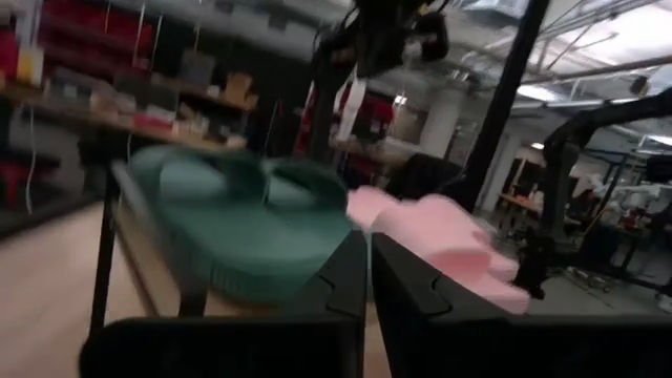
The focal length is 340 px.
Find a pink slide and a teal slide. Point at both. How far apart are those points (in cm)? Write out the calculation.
Pink slide: at (454, 247), depth ≈ 30.5 cm
Teal slide: at (248, 211), depth ≈ 28.2 cm
Offset in the image plane ≈ 18.1 cm
Depth offset = 30.5 - 28.2 = 2.3 cm
Total distance = sqrt(offset in the image plane^2 + depth offset^2) = sqrt(18.1^2 + 2.3^2) = 18.2 cm
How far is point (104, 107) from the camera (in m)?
2.143
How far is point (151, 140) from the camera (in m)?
2.309
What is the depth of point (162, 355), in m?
0.036
